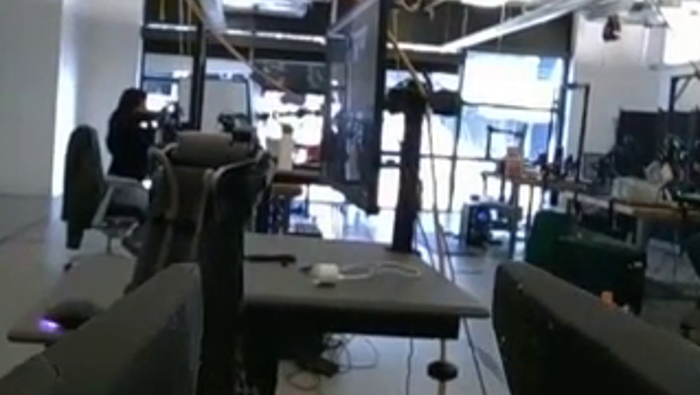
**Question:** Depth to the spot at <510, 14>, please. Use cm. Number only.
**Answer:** 555

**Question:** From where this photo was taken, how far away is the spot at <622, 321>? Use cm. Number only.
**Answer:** 9

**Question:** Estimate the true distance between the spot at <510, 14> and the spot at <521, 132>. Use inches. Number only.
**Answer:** 36

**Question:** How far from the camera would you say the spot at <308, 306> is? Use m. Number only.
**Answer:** 1.16

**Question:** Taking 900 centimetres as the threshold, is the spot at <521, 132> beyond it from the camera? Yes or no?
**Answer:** no

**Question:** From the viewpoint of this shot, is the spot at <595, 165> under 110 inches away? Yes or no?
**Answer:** no

